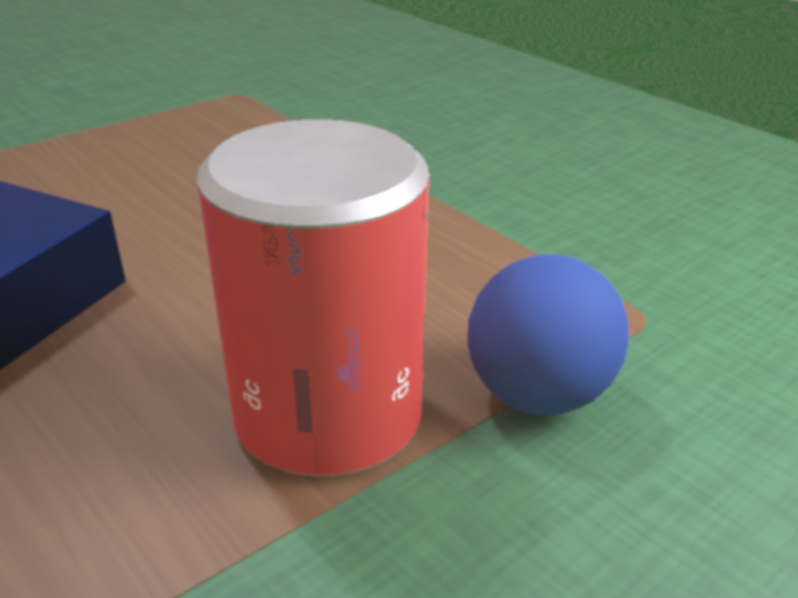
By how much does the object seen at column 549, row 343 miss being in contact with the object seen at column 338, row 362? roughly 1.9 cm
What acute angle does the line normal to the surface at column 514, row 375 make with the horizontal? roughly 1 degree
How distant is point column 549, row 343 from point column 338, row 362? roughly 7.8 cm
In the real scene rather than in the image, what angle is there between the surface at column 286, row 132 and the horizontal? roughly 0 degrees
